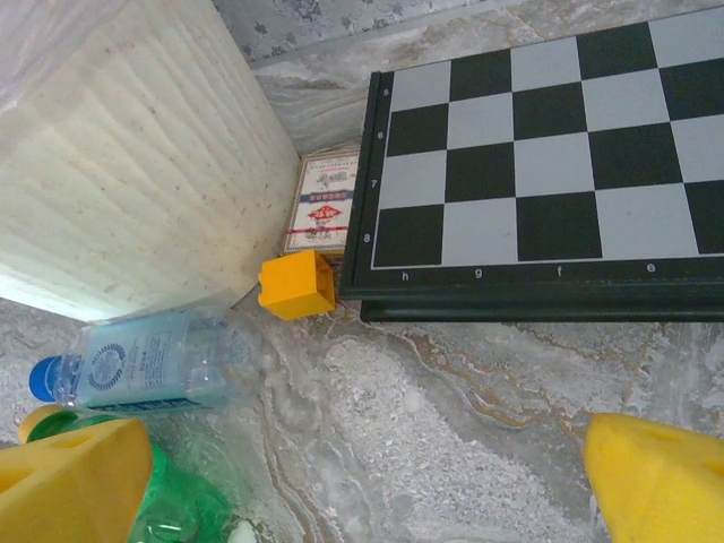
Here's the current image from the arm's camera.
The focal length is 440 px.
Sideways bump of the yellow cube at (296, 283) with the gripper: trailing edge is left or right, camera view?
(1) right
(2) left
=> 1
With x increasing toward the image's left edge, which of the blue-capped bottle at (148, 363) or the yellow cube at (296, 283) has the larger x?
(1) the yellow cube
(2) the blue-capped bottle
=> 2
